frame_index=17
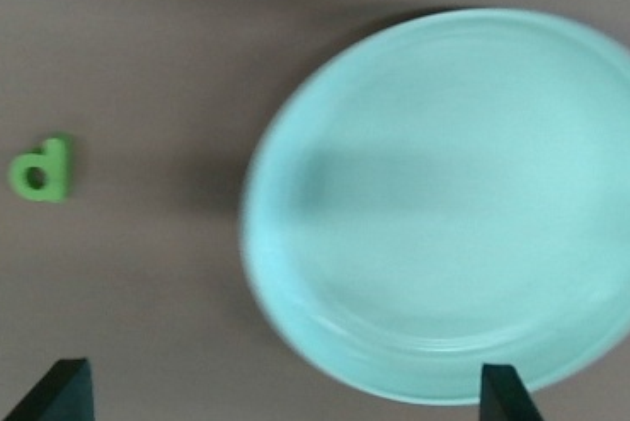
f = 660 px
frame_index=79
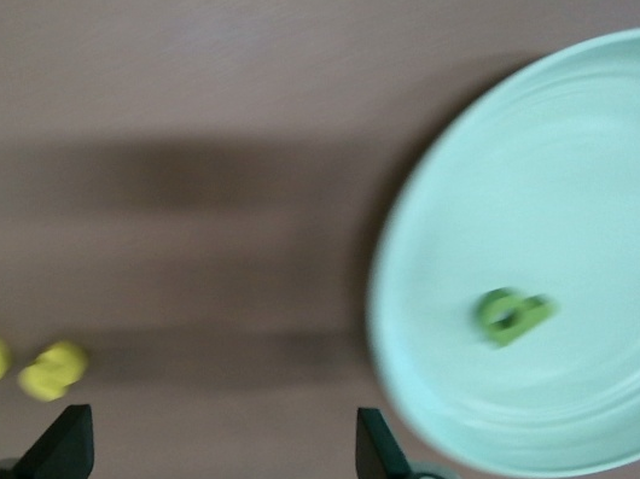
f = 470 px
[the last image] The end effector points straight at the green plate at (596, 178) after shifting 15.7 centimetres right and 8.7 centimetres up.
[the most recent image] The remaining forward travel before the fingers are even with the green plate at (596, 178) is 4.6 centimetres.
